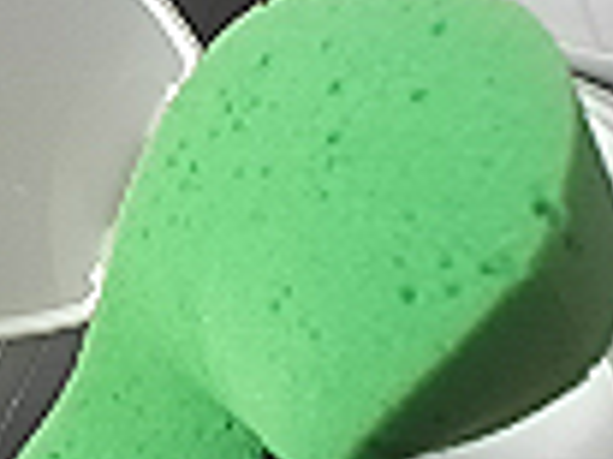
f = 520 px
Say the depth of point [32, 259]. (Unit: inches)
Answer: 17.1 inches.
Please report the distance between the lens and point [2, 265]. (Unit: inches)
Answer: 16.5 inches.
What is the Euclidean distance between point [32, 366] and point [145, 92]? (Unit: inches)
Answer: 24.1 inches.
If you stretched a string from point [20, 402] straight to point [32, 259], how long would it be? (Unit: inches)
Answer: 21.3 inches.
how far between point [2, 265] and point [104, 163]
(Unit: inches)
Answer: 5.0 inches.
how far away is point [145, 92] from the camera in this shot
(Unit: inches)
Answer: 17.7 inches.
Along the viewing direction, how far away is point [20, 402]? (Unit: inches)
Answer: 32.7 inches.
